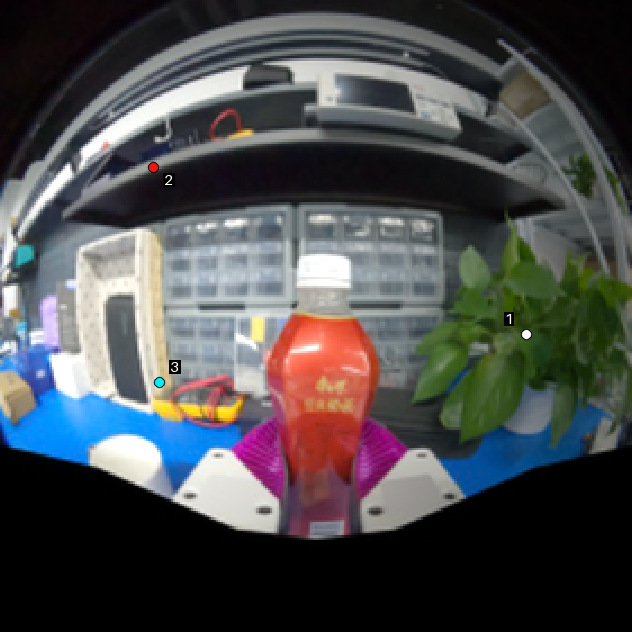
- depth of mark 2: 28 centimetres
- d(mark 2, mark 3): 40 centimetres
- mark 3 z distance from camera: 40 centimetres
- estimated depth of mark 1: 18 centimetres
